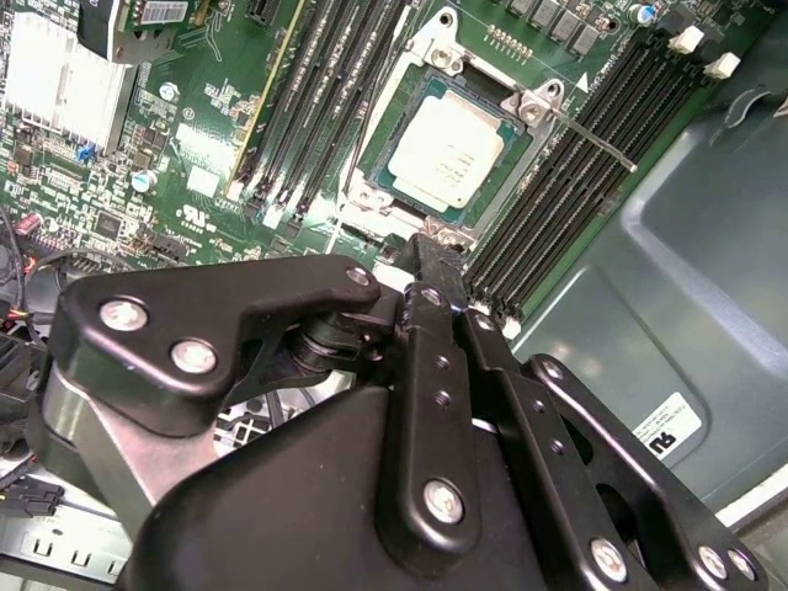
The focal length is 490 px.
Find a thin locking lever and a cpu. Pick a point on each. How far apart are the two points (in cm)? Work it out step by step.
Thin locking lever: pixel (595, 140), depth ≈ 22.3 cm
Cpu: pixel (450, 148), depth ≈ 21.9 cm
Offset in the image plane ≈ 6.8 cm
Depth offset = 22.3 - 21.9 = 0.4 cm
Total distance = √(offset in the image plane² + depth offset²) = √(6.8² + 0.4²) = 6.8 cm
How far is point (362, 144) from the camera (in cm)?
22.4
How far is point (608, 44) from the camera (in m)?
0.20
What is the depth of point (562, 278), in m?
0.26
